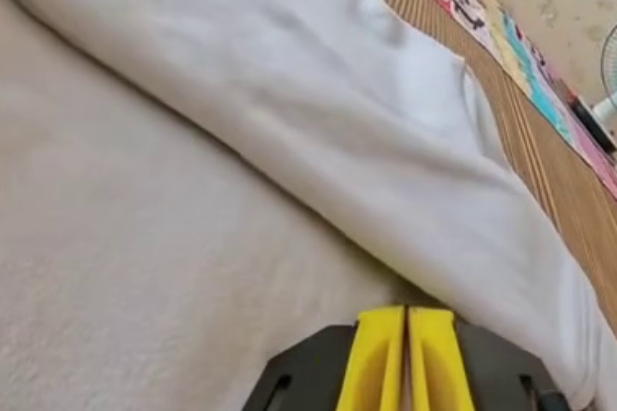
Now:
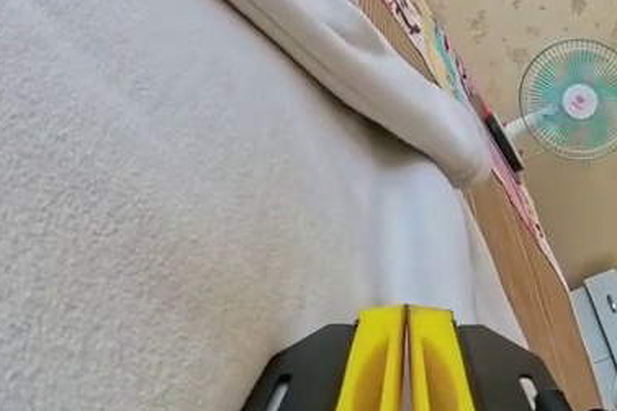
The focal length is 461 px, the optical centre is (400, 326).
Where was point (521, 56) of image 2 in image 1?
[597, 33]
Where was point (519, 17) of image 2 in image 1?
out of view
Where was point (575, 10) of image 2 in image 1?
out of view
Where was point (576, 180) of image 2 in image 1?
out of view
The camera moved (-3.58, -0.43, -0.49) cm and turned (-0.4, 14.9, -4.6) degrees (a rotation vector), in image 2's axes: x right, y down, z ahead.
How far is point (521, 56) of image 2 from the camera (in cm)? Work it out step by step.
In image 1: (597, 33)
Lens distortion: too large to triangulate
Depth by eye: about 138.6 cm
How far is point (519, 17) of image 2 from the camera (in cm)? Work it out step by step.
In image 1: out of view, so can't triangulate
Depth by eye: about 128.0 cm
